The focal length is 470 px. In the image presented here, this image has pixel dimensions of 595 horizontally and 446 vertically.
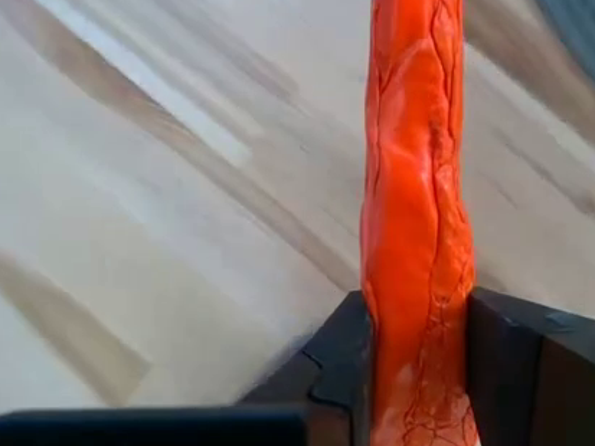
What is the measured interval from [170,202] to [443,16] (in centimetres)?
14.2

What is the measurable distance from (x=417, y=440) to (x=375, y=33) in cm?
7.8

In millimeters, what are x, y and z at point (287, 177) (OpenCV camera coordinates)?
(-3, -17, 181)

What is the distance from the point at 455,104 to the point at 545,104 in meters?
0.092

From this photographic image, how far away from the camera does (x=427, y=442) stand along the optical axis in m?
0.087

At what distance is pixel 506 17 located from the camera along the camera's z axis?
150mm

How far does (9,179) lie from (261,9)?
13.1cm

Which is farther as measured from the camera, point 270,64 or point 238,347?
point 238,347

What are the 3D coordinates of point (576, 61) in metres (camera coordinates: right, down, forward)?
(0.094, -0.055, 0.145)

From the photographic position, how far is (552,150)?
0.152 meters

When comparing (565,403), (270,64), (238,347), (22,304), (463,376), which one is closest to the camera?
(565,403)

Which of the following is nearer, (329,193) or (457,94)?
(457,94)

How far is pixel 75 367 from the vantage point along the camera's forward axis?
0.224m

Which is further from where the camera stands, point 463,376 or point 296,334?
point 296,334

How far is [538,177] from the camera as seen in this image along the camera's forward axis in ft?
0.507

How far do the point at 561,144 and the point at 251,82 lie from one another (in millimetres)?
115

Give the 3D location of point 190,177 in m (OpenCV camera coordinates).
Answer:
(-0.041, -0.018, 0.193)

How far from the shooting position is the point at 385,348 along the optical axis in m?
0.085

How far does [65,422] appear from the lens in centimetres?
3.8

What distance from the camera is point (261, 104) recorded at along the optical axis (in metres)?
0.179

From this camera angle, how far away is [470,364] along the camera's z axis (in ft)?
0.248

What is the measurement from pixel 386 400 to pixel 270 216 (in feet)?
0.362

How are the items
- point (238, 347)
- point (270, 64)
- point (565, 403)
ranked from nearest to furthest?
1. point (565, 403)
2. point (270, 64)
3. point (238, 347)
